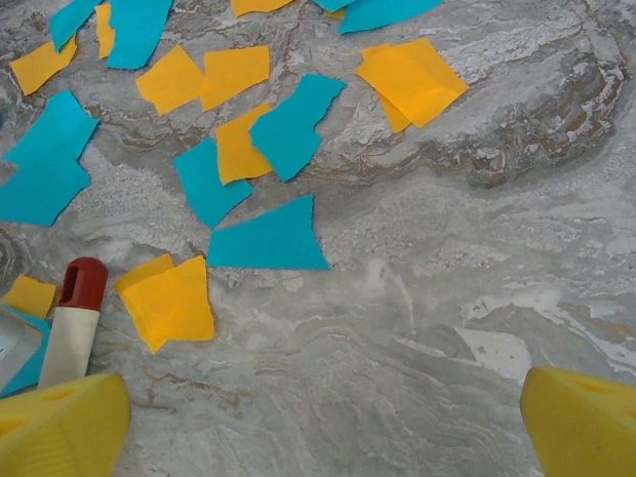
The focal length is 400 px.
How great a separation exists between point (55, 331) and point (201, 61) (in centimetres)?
20.8

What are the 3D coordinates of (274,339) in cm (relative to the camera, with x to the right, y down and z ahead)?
(-2.3, 5.4, 21.6)

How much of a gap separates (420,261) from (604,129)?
4.69 inches

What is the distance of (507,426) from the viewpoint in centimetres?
17.6

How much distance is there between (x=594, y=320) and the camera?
0.181 meters

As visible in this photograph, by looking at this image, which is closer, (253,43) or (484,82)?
(484,82)

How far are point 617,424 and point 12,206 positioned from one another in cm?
36.6

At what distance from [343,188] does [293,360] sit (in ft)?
0.329

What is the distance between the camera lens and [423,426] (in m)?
0.184

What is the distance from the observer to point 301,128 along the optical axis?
25.3 centimetres

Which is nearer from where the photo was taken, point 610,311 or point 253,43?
point 610,311

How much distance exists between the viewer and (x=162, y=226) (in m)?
0.258

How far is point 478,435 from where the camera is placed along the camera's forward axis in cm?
17.8

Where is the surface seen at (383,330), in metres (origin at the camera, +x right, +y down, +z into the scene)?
(0.033, 0.047, 0.203)

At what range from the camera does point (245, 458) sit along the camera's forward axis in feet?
0.655

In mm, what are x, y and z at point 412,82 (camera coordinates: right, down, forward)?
(58, -95, 243)

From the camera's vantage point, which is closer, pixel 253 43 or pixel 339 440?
pixel 339 440

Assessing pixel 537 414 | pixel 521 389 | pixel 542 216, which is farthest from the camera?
pixel 542 216

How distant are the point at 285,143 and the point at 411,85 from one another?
0.278 ft

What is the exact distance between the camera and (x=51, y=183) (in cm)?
29.5

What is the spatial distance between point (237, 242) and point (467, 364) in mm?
141

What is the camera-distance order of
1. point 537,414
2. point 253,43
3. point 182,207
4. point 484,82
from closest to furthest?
1. point 537,414
2. point 484,82
3. point 182,207
4. point 253,43

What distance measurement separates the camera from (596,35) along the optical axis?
22.5 centimetres
